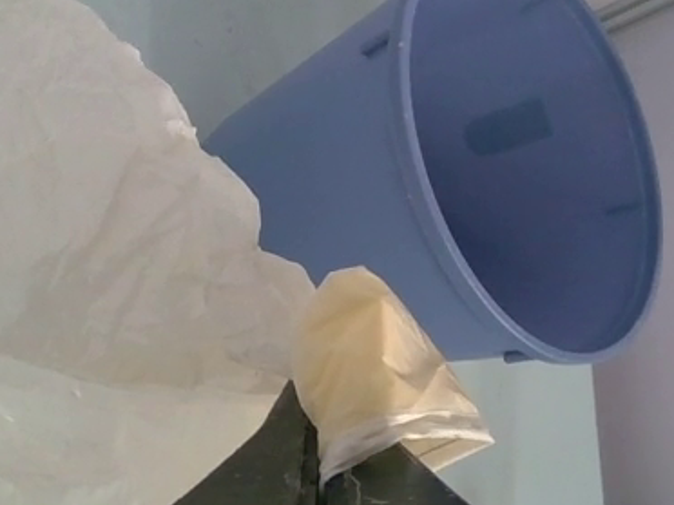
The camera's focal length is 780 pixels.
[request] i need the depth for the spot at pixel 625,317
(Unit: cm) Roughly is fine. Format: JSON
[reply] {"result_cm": 46}
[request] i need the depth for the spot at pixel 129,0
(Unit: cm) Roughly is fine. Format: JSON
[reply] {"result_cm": 60}
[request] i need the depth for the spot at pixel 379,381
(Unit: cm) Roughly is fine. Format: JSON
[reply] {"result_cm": 11}
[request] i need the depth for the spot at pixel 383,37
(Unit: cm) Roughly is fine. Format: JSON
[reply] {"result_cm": 38}
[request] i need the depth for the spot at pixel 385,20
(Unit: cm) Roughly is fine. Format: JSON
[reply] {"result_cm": 39}
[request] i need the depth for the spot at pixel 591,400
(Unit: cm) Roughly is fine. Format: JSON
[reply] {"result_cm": 91}
